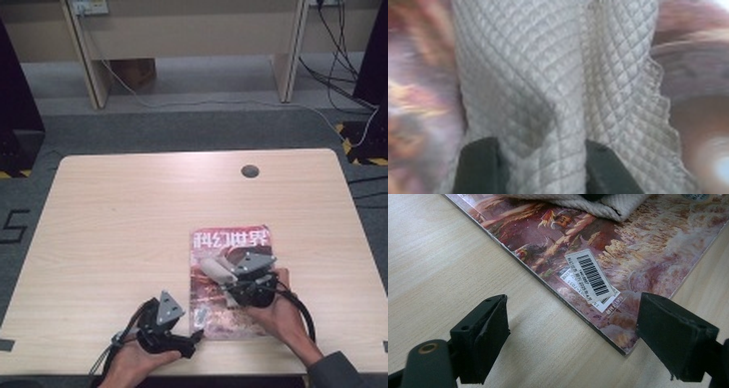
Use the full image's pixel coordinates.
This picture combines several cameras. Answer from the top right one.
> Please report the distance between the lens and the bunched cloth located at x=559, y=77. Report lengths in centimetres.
8.8cm
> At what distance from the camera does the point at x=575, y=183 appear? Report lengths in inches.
3.1in
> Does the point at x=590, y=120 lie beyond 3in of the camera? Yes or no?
yes
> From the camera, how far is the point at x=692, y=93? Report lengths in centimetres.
13.9cm
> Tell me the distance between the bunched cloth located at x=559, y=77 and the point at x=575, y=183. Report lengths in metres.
0.022m
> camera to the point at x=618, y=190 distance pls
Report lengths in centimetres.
7.5cm
